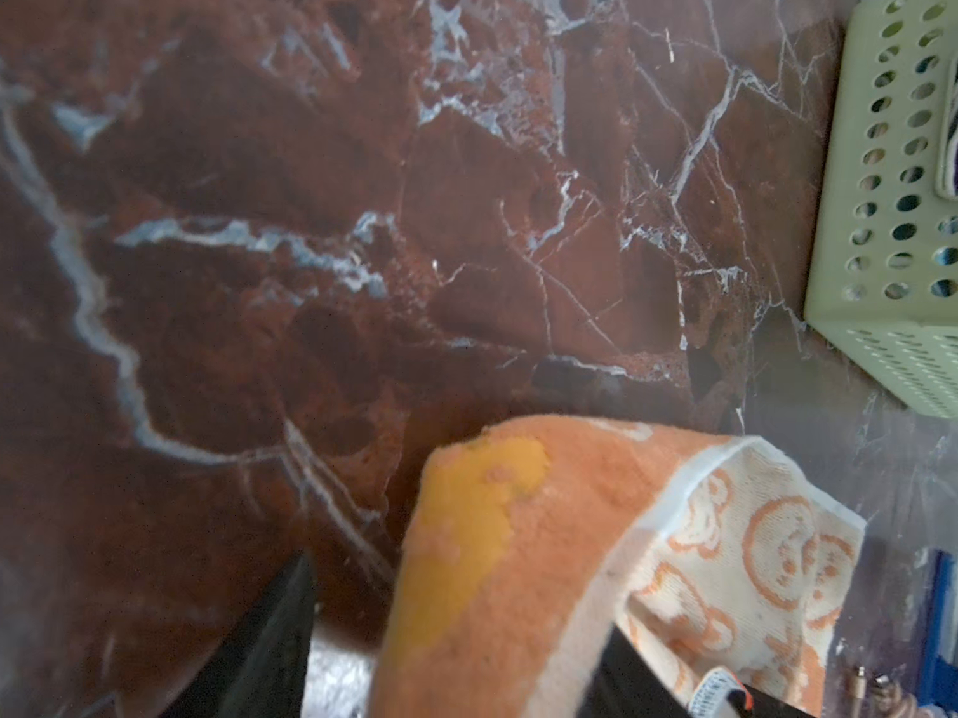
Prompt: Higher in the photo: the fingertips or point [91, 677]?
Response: the fingertips

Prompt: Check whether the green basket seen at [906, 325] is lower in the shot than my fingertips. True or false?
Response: false

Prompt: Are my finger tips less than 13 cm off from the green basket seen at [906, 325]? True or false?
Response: false

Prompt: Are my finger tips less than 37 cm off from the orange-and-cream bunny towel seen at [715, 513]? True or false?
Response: true

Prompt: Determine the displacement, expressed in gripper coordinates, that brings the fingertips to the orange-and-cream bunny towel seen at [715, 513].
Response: right by 13.1 cm, down by 6.4 cm, forward by 7.5 cm

